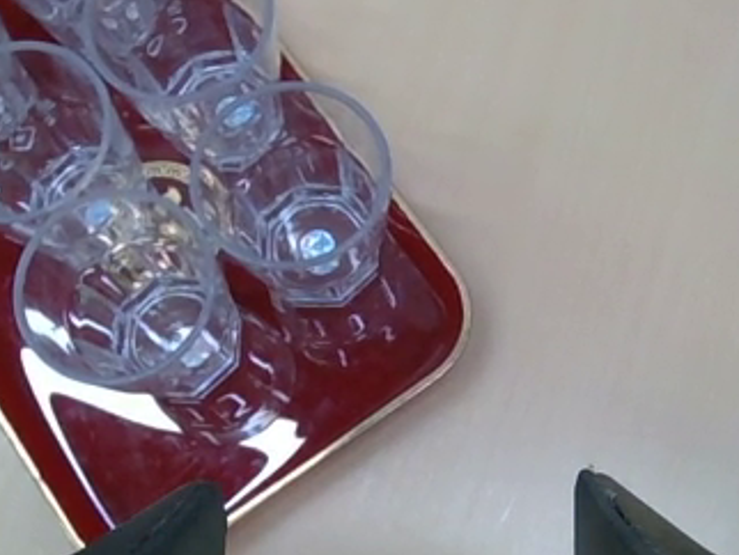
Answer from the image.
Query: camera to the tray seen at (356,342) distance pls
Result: ~34.2cm
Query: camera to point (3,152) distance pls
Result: ~37.0cm
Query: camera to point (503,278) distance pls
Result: ~34.7cm
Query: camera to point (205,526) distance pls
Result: ~13.4cm
